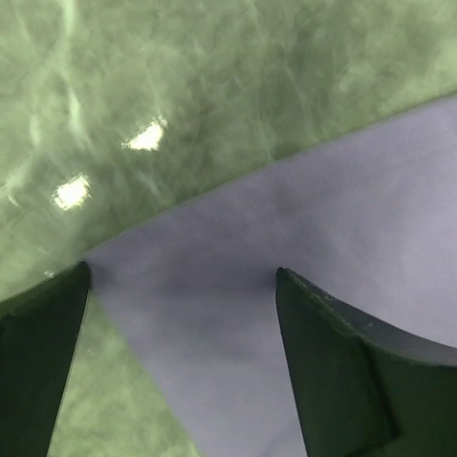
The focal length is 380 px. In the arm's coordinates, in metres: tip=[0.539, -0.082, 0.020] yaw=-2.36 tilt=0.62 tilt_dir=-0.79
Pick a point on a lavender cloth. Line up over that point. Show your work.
Lavender cloth: at (386, 213)
Spot straight below the gripper: (181, 270)
Error right in the image ≈ 0.081 m
Error up in the image ≈ 0.025 m
Image right, in the arm's axes = (cos(yaw), sin(yaw)) = (cos(-2.36), sin(-2.36)) = (-0.710, -0.704)
Image up, in the arm's axes = (-sin(yaw), cos(yaw)) = (0.704, -0.710)
Move = error right * image right + error up * image up = 0.081 * (-0.710, -0.704) + 0.025 * (0.704, -0.710) = (-0.040, -0.075) m
Goal = tip + move = (0.539, -0.082) + (-0.040, -0.075) = (0.499, -0.157) m
Distance to move = sqrt((-0.040)^2 + (-0.075)^2) = 0.085 m
Already lined up (within 0.02 m)? 0.085 >= 0.02, so no
